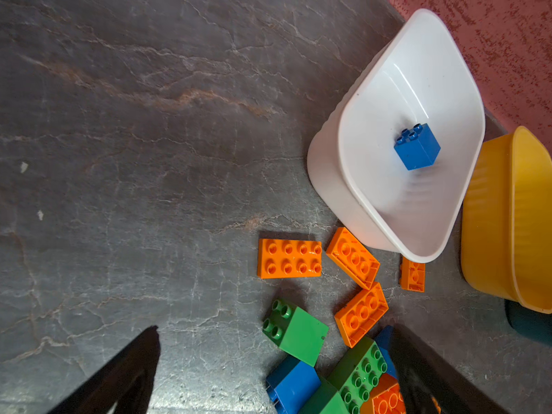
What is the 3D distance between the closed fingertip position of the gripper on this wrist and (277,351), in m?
0.138

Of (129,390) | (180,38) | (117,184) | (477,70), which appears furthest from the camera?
(477,70)

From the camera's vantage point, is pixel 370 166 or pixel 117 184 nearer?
pixel 117 184

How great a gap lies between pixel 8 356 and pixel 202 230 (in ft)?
0.415

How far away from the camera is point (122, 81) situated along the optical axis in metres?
0.172

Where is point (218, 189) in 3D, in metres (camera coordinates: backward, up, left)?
(-0.198, 0.014, 0.049)

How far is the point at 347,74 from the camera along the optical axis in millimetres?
280

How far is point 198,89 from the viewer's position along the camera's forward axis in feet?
0.648

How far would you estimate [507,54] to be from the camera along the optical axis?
1.251 feet

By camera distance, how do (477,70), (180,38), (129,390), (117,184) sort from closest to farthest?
(129,390) < (117,184) < (180,38) < (477,70)

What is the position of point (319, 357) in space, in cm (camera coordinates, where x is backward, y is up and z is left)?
(-23.2, -13.9, -4.3)

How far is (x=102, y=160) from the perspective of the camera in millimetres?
163

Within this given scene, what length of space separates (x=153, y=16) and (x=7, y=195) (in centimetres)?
15.7

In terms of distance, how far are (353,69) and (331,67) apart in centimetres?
3.6

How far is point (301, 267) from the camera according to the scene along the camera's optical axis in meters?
0.218

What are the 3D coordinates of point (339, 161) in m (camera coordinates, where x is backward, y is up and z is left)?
(-0.179, 0.033, -0.049)

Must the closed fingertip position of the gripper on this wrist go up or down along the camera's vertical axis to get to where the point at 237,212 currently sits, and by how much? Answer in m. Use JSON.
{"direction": "up", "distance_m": 0.046}

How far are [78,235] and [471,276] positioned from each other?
1.520ft

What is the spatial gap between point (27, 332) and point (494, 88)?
0.698 m

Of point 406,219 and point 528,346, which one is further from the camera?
point 528,346

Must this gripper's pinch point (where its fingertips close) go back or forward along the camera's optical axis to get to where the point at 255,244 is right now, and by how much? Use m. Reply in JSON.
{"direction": "forward", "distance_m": 0.116}

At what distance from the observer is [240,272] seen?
0.202 m

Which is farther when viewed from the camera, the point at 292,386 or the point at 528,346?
the point at 528,346

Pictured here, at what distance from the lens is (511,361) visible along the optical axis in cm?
40.9

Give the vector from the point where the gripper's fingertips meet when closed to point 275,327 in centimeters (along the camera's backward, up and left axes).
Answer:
(-9.4, -4.0, -0.1)

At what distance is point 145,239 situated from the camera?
17.1 cm

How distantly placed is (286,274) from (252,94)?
0.522 feet
